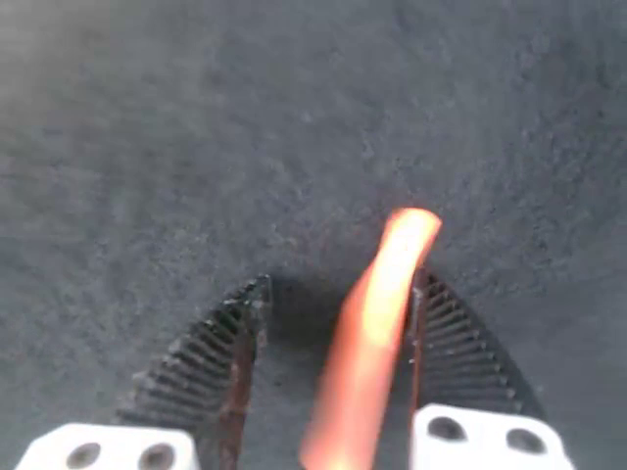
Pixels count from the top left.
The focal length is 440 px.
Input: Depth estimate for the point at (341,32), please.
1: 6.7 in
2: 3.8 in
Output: 2
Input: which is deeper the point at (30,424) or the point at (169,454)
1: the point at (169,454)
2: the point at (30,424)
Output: 2
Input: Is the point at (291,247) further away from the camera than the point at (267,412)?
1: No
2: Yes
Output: 1
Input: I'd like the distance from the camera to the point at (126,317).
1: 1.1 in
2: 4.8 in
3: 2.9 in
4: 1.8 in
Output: 2
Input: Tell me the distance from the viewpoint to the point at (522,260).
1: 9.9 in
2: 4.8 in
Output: 2
